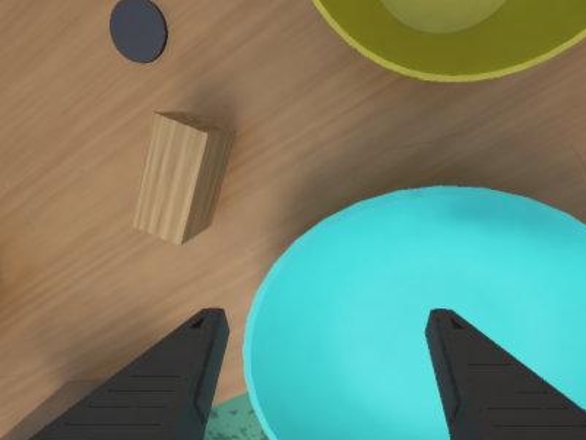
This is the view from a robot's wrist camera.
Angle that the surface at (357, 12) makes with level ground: 60 degrees
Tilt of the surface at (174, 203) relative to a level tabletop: 0 degrees
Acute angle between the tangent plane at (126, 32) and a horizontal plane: 0 degrees
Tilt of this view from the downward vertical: 22 degrees
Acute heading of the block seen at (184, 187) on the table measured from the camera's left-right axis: 72 degrees
